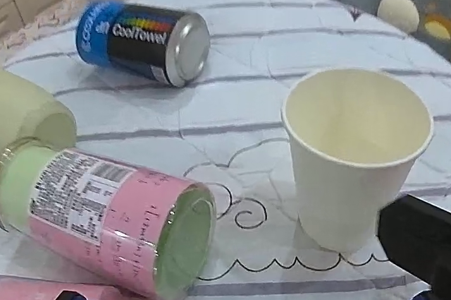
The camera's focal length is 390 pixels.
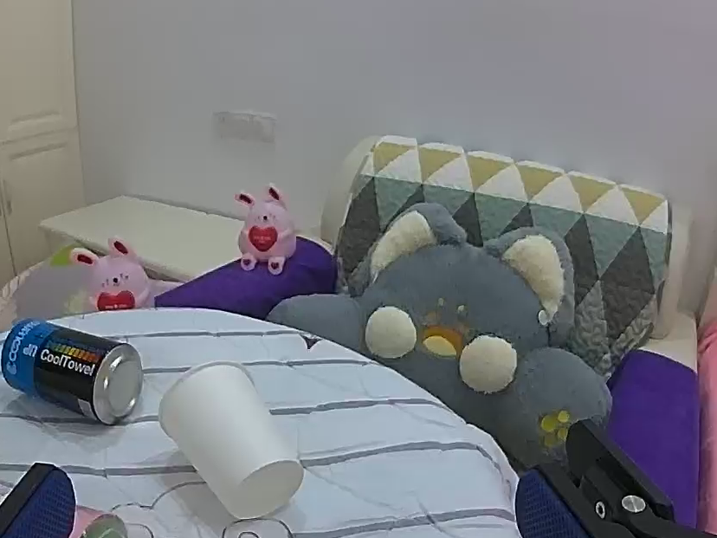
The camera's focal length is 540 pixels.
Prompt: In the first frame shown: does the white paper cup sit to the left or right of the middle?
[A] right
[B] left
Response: [A] right

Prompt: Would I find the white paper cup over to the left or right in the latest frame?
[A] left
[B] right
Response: [A] left

